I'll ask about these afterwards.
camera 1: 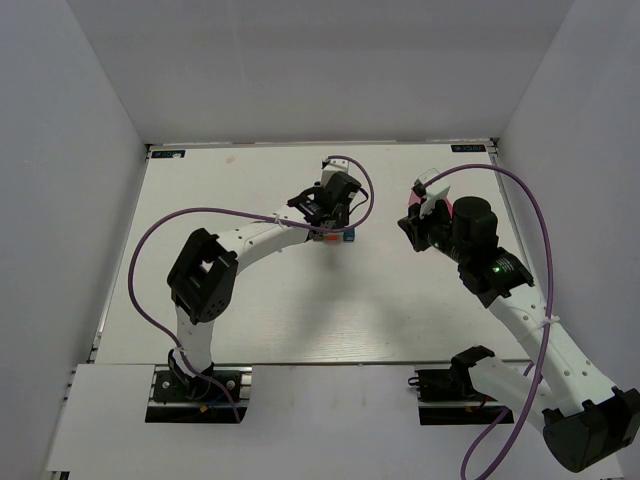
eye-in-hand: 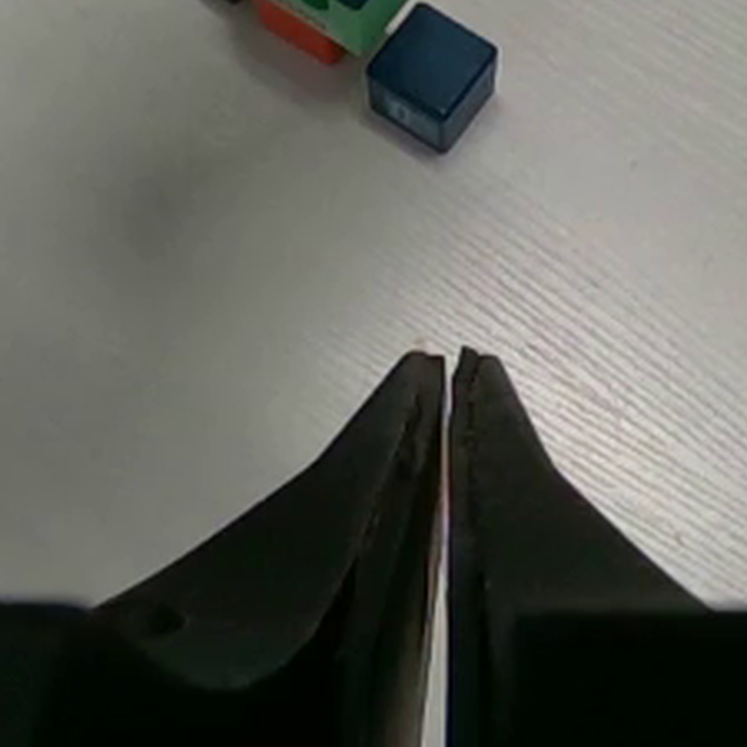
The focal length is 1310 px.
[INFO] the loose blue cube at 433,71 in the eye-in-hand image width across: 4cm
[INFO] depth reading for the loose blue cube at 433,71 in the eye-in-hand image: 39cm
